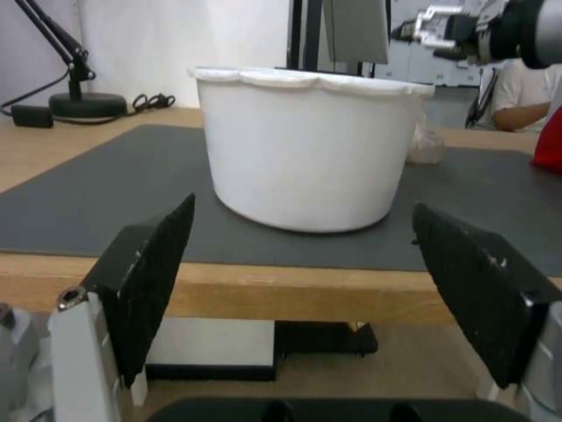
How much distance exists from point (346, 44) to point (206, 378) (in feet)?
5.54

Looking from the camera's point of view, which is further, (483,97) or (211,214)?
(483,97)

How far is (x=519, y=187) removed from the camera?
1.311 ft

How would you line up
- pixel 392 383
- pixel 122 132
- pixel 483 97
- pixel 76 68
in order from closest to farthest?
pixel 122 132, pixel 76 68, pixel 392 383, pixel 483 97

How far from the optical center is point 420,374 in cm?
120.7

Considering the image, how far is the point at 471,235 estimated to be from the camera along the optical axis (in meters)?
0.09

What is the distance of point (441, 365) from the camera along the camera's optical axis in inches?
49.45

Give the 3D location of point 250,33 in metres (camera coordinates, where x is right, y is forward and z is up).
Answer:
(-0.080, 0.760, 0.357)

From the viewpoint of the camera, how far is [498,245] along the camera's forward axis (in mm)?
89

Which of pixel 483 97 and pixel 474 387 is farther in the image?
pixel 483 97

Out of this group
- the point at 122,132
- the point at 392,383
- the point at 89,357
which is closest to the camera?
the point at 89,357

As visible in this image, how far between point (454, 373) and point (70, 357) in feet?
4.91

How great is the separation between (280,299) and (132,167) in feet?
0.85

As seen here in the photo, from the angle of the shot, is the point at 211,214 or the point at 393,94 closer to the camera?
the point at 393,94

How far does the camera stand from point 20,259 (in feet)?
0.67

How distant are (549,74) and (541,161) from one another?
1.85 m

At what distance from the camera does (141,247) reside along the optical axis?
3.51 inches

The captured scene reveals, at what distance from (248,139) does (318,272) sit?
0.303 feet

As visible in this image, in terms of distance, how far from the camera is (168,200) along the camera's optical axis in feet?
0.94

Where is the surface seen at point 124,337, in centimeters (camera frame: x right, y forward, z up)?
(-4.4, 7.9, -2.6)

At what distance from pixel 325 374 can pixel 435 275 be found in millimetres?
1167

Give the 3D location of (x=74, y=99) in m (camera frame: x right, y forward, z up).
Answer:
(-0.437, 0.595, 0.176)

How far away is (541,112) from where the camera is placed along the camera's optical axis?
1.62m
